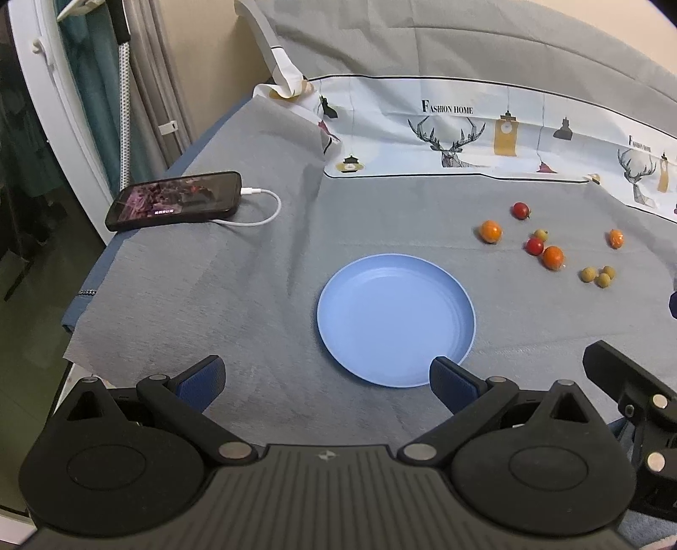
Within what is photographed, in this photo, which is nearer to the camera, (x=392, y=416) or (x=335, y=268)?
(x=392, y=416)

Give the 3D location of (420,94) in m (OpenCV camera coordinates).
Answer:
(0.198, -0.412, 0.578)

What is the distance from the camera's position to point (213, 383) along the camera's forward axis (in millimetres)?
125

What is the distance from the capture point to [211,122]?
89.6 cm

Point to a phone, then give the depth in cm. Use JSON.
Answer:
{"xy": [175, 199], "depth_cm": 30.5}

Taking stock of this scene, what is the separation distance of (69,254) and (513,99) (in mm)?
1612

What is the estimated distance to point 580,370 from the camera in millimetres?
311

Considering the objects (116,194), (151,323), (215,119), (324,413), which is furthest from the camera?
(215,119)

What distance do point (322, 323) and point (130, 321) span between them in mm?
214

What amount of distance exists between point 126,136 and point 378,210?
1.873 ft

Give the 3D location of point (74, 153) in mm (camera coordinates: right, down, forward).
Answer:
(-778, -395, 660)

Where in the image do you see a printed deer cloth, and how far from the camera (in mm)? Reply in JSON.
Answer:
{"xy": [485, 135], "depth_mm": 616}

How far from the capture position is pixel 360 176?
0.61 metres

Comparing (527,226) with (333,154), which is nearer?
(527,226)

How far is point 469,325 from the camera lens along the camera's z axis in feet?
1.17

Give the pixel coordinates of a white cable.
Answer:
(278, 208)

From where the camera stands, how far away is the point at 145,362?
20.9 centimetres

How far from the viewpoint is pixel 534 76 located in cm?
48.4

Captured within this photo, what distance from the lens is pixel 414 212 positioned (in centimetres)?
53.2

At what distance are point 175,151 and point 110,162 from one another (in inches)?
8.26

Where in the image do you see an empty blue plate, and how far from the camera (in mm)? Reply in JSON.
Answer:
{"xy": [396, 319], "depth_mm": 386}
